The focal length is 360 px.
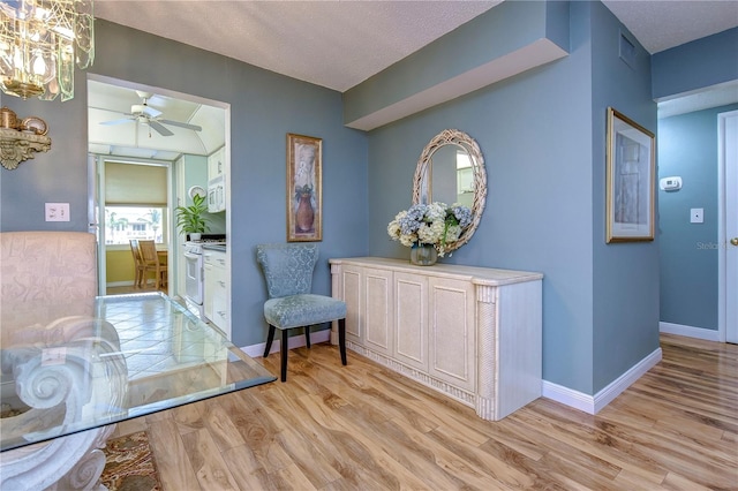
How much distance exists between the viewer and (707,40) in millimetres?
2531

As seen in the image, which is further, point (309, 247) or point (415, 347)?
point (309, 247)

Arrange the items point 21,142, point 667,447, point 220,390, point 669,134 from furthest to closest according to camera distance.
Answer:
point 669,134 → point 21,142 → point 667,447 → point 220,390

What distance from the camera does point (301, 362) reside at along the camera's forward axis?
292 cm

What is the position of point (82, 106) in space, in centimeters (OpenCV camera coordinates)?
(-183, -89, 228)

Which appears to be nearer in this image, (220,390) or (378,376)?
(220,390)

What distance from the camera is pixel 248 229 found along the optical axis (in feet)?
9.99

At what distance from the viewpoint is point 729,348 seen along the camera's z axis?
10.4ft

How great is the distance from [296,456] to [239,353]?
28.1 inches

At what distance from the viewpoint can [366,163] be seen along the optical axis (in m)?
3.81

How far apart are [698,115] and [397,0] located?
3299 mm

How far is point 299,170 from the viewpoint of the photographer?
3314 millimetres

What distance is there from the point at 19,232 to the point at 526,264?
3013 millimetres

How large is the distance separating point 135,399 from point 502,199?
234 cm

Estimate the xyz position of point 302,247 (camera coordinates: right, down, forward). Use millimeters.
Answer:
(-581, 15, 3133)

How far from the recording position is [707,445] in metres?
1.76

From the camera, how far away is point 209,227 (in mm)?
5227

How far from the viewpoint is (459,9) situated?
224 cm

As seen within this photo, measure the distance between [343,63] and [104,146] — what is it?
3766 mm

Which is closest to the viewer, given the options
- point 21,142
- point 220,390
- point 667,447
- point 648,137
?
point 220,390

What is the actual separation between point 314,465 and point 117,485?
80cm

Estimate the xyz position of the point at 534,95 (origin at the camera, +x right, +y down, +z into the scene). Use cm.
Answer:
(108, -98, 234)

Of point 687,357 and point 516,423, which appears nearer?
point 516,423
